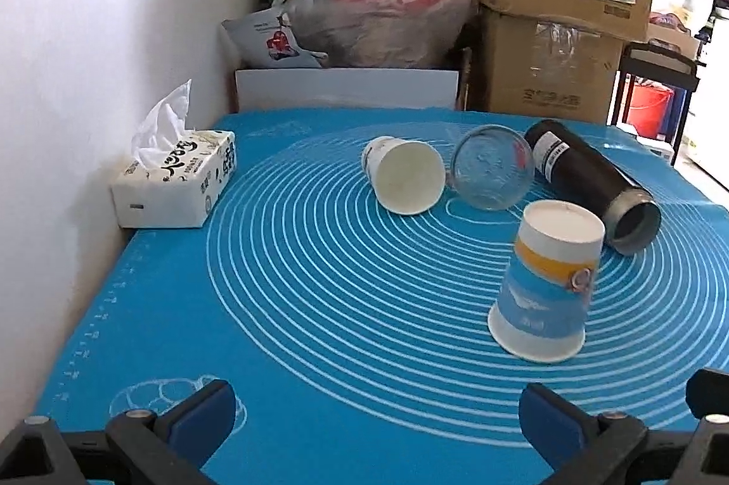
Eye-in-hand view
Which border of the image, right or left, is farther from the white paper cup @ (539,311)?
Answer:
left
To reach the white paper cup from the image centre, should the gripper move towards or away from the image's right edge?
Answer:
towards
If this photo were printed on thin paper and viewed from the front, which side would the tissue box @ (177,194) be on, right or left?
Answer:
left
If the image were rotated by two quarter turns, would the tissue box @ (177,194) sit on the right or left?
Answer:
right
